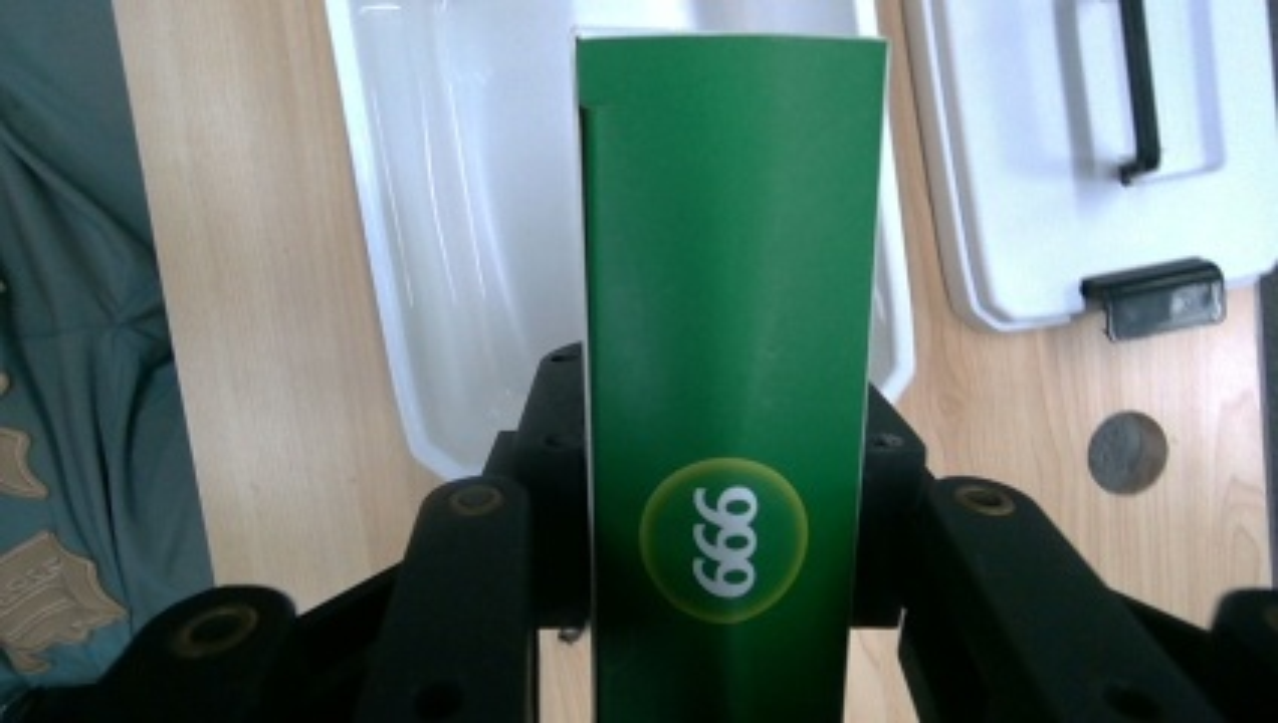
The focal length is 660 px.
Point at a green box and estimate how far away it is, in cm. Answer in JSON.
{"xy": [730, 118], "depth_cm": 6.2}
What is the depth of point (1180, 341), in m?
0.37
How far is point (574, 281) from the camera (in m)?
0.34
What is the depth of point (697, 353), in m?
0.07
